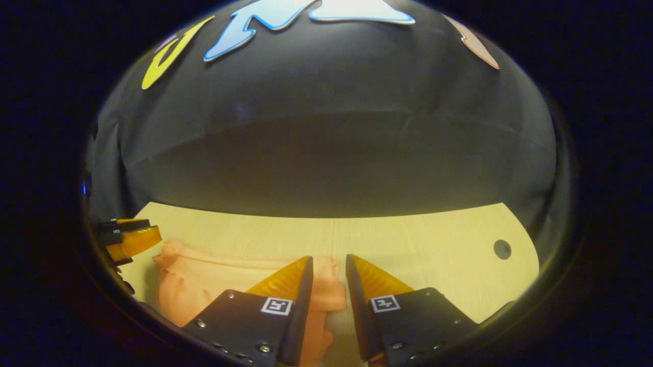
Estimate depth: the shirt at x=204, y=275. 15.3 centimeters
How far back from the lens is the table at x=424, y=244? 19.5 centimeters
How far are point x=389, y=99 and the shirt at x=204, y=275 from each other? 38.6 centimeters
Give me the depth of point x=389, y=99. 17.7 centimeters
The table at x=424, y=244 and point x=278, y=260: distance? 20.9 centimeters
